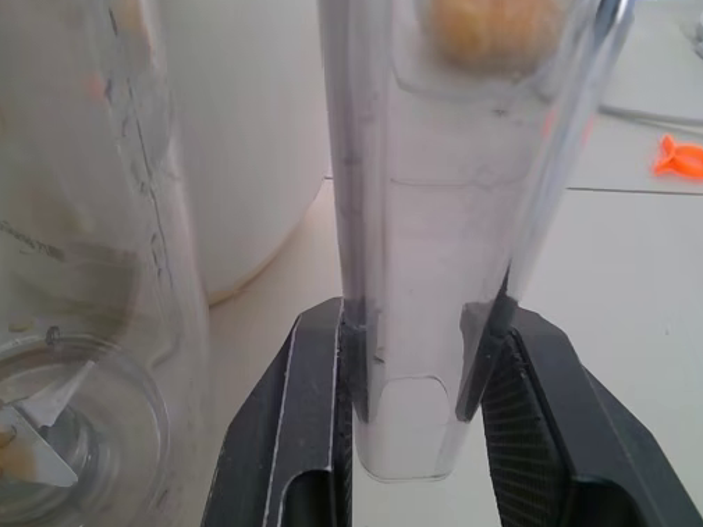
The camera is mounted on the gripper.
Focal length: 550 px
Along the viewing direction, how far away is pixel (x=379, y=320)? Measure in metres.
0.074

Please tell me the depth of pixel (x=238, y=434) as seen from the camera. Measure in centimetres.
6.3

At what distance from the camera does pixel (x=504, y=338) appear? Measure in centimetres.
7.7

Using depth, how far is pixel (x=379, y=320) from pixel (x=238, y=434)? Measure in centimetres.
2.3

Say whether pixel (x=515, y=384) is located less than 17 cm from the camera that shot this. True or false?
true

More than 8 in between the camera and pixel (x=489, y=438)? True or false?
false

